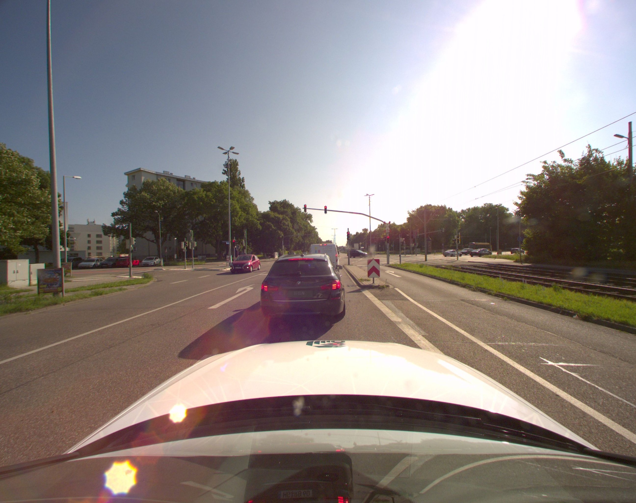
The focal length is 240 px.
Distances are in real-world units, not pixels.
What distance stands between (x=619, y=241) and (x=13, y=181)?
4924 centimetres

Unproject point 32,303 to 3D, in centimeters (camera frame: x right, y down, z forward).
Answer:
(-934, 169, 766)

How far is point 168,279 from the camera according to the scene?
1657cm

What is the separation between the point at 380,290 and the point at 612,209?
23061mm

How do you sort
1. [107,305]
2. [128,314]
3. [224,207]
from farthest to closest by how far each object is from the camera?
[224,207] > [107,305] > [128,314]

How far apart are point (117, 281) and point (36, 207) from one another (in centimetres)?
1338

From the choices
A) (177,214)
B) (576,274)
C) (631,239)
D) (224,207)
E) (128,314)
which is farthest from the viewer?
(177,214)

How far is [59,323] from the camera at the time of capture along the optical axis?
587 cm

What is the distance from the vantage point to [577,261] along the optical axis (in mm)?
22154

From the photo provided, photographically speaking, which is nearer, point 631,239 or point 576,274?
point 576,274

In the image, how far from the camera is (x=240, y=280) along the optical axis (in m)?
13.7

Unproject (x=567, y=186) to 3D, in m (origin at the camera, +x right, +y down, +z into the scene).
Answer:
(22.18, -5.68, 21.56)

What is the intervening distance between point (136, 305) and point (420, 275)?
1374 centimetres

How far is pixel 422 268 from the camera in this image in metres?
18.0

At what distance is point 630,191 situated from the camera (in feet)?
59.2

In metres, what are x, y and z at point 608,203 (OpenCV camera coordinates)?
(22.63, -3.64, 18.83)

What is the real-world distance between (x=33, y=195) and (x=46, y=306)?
2071cm

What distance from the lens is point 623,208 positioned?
18.5m

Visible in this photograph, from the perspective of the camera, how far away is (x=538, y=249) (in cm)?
2688

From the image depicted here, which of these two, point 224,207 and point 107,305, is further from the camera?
point 224,207

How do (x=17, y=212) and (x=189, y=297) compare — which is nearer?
(x=189, y=297)

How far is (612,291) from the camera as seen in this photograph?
924cm

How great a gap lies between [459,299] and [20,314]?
13032 mm
